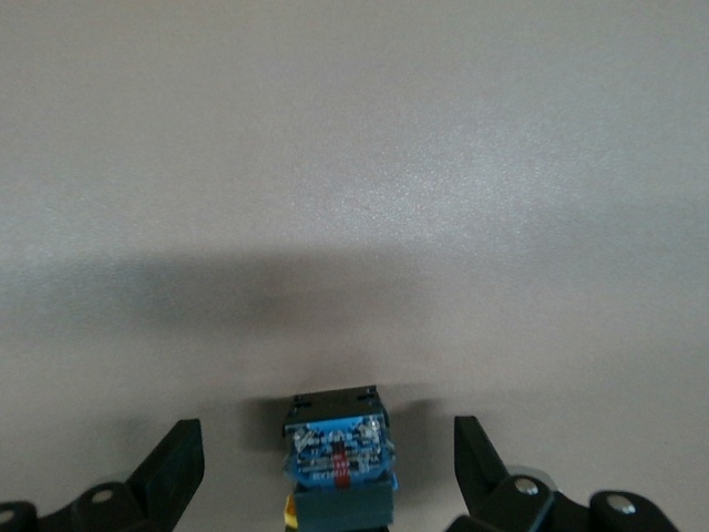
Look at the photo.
Quick one: point 447,462 or the button seen at 337,453, which is farther out from the camera?
point 447,462
Give me the direct distance from the button seen at 337,453 to point 495,277. Roughly is fine.
3 inches
How far apart are point 270,131 and point 497,41 in real space, point to point? Roughly is fine.
4 inches
